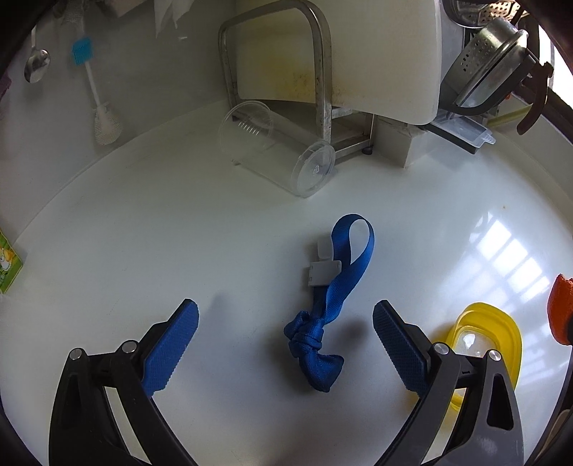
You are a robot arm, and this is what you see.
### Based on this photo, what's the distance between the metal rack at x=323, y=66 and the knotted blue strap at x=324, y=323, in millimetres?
174 millimetres

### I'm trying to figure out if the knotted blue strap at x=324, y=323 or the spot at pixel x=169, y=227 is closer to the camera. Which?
the knotted blue strap at x=324, y=323

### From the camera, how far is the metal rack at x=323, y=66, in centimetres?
12.4 centimetres

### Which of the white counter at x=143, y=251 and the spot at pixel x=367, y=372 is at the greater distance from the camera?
the white counter at x=143, y=251

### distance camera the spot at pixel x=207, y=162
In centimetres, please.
23.9 centimetres

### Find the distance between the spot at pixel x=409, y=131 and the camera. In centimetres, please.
18.4 centimetres

